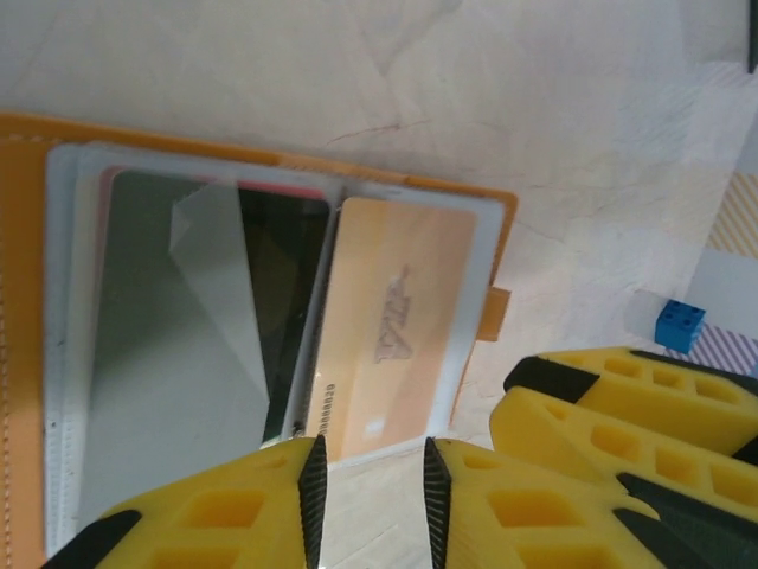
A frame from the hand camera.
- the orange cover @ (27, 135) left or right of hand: Left.
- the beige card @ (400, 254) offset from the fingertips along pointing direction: 63 mm.
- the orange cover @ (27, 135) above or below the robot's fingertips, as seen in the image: Above.
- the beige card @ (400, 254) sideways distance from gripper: Right: 8 mm.
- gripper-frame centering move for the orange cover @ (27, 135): Left: 61 mm; up: 61 mm.
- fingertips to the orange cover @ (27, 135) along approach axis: 16 mm.
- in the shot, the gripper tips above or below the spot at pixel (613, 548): Above.
